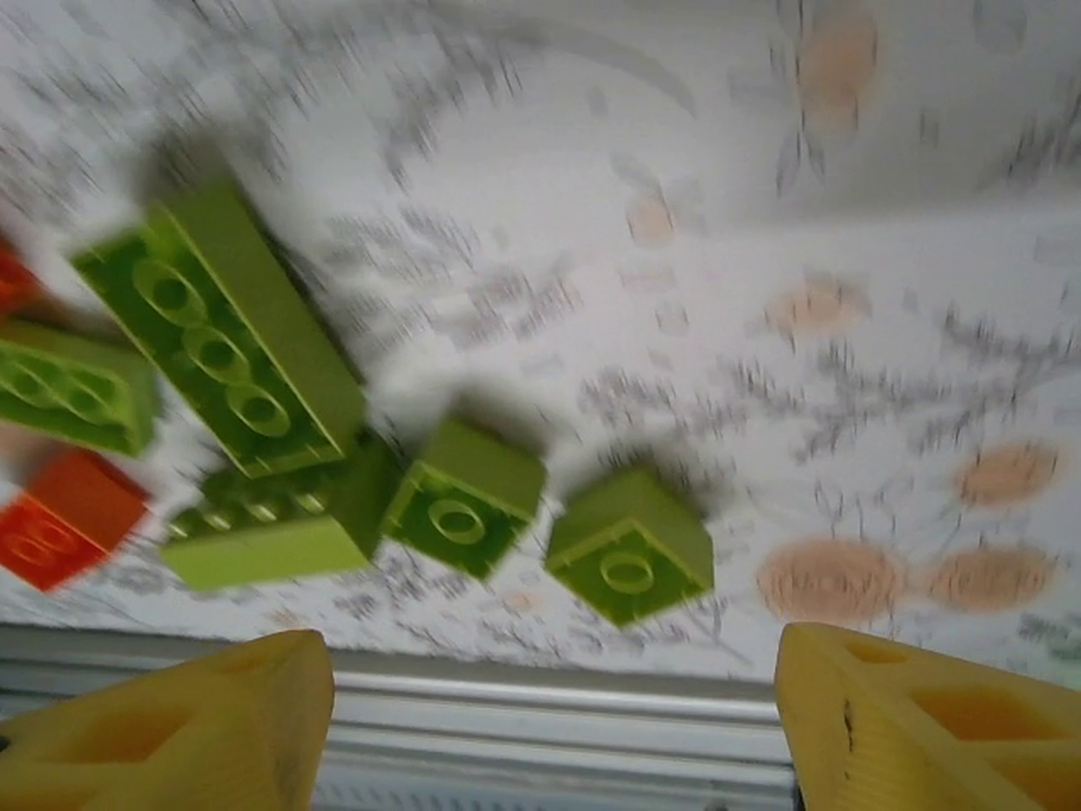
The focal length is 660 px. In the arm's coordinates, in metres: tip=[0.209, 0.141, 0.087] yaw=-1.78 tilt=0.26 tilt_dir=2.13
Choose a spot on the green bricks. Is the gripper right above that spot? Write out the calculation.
Green bricks: at (629, 544)
Going straight down, the gripper lands at: (610, 363)
Error right in the picture ≈ 0.008 m
Error up in the picture ≈ -0.041 m
Picture right, in the arm's axes = (cos(yaw), sin(yaw)) = (cos(-1.78), sin(-1.78)) = (-0.208, -0.978)
Picture up, in the arm's axes = (-sin(yaw), cos(yaw)) = (0.978, -0.208)
Move = error right × picture right + error up × picture up = 0.008 × (-0.208, -0.978) + (-0.041) × (0.978, -0.208) = (-0.042, 0.001) m
Target = tip + move = (0.209, 0.141) + (-0.042, 0.001) = (0.167, 0.142) m
Distance to move = √((-0.042)² + 0.001²) = 0.042 m
Lined up (within 0.02 m)? 0.042 ≥ 0.02, so no
